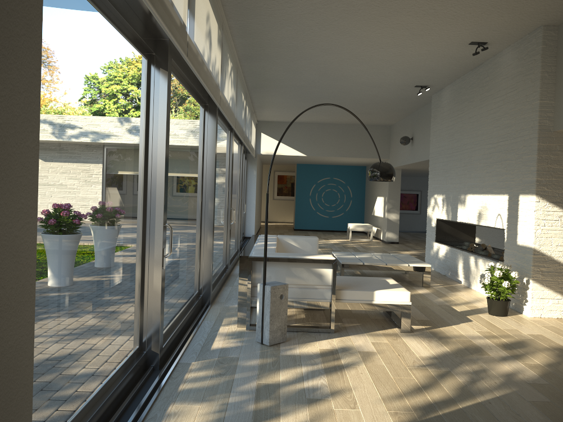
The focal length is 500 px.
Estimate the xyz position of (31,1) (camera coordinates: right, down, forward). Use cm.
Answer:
(-67, -56, 132)

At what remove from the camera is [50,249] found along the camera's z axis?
1987 millimetres

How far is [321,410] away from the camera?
281cm

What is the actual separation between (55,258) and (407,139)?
945cm

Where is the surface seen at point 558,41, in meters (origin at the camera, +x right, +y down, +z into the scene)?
(2.86, -1.76, 5.12)

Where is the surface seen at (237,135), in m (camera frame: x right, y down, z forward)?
(-0.66, -1.16, 7.58)

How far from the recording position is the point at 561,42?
5.06 metres

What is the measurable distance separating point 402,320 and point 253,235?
2.60 m

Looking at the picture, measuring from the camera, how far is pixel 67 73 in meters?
2.08

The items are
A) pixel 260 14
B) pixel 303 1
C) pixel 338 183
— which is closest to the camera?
pixel 303 1

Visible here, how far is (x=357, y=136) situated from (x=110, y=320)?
35.4 ft

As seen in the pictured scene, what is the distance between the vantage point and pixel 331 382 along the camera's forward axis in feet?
10.6

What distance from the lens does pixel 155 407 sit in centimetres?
278

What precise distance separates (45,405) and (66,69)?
1.36 meters

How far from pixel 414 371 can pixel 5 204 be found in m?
2.99

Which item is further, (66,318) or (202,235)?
(202,235)

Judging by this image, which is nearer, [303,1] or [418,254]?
[303,1]

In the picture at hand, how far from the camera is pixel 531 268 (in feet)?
17.1

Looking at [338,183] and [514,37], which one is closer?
[514,37]

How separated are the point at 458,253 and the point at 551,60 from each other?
3.11 meters

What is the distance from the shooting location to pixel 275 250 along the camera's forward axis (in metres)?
4.84

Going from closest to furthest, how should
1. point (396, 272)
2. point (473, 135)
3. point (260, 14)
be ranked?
point (260, 14), point (473, 135), point (396, 272)

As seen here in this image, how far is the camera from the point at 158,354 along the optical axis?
11.1ft
